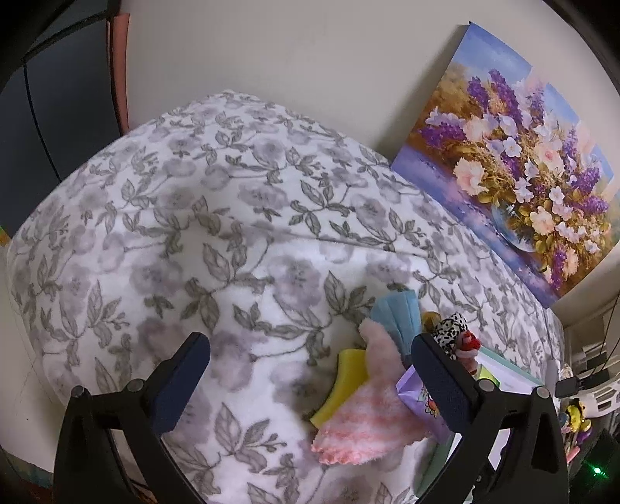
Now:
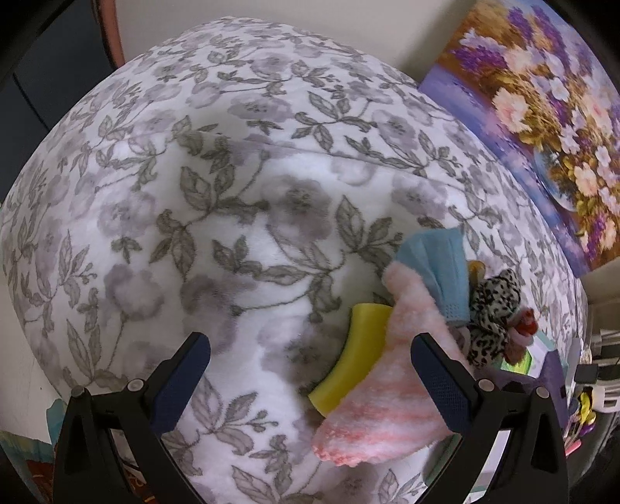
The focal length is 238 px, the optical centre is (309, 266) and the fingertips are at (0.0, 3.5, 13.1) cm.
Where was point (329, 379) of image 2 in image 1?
[325, 405]
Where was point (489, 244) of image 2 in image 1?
[450, 297]
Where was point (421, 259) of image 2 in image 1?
[386, 314]
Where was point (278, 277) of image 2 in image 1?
[283, 333]
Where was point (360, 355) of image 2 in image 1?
[346, 384]
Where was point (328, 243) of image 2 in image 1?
[319, 308]
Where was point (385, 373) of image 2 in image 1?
[363, 391]
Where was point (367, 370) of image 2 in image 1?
[351, 392]
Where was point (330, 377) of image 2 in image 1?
[326, 404]
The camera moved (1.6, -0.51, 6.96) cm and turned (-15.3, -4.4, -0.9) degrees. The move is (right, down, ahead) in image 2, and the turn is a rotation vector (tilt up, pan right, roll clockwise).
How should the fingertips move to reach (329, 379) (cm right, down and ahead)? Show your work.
Match in image 1: (325, 405)
Lens distortion: too large to triangulate
Depth by eye ≈ 15.8 cm
Right of the camera ≈ 1.5 cm
Down from the camera ≈ 8.2 cm
Offset = (right, down, depth) - fingertips = (1.5, 8.2, 15.8) - (0.0, 3.5, 13.1) = (1.5, 4.7, 2.7) cm
Is that point where the fingertips would close? no
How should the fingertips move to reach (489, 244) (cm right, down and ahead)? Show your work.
Match in image 1: (450, 297)
Lens distortion: too large to triangulate
Depth by eye ≈ 23.8 cm
Right of the camera ≈ 23.0 cm
Down from the camera ≈ -2.8 cm
Offset = (right, down, depth) - fingertips = (23.0, -2.8, 23.8) - (0.0, 3.5, 13.1) = (23.0, -6.3, 10.7) cm
Is that point where the fingertips would close? no
